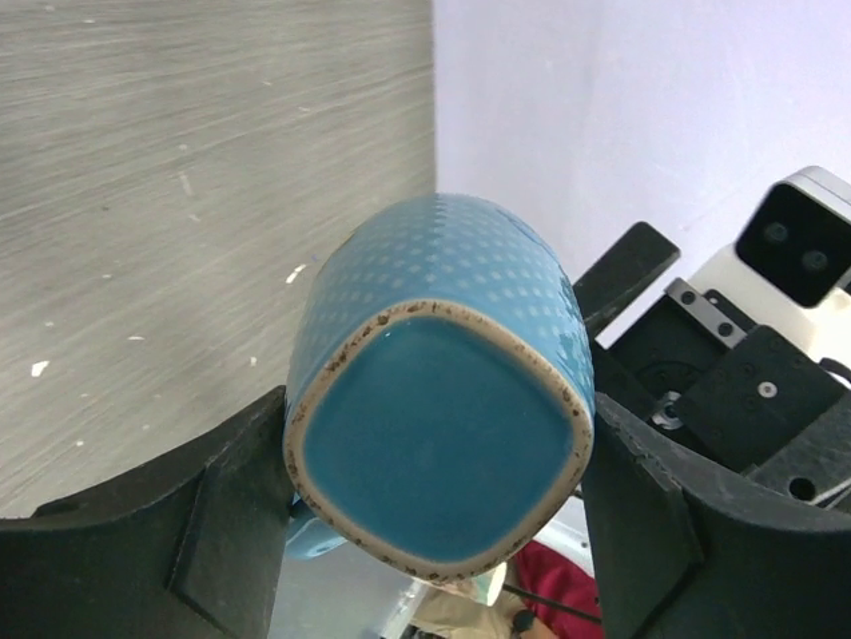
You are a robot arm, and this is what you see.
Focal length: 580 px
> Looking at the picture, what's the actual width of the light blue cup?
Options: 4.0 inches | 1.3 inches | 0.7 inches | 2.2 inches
2.2 inches
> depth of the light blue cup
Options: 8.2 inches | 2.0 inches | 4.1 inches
4.1 inches
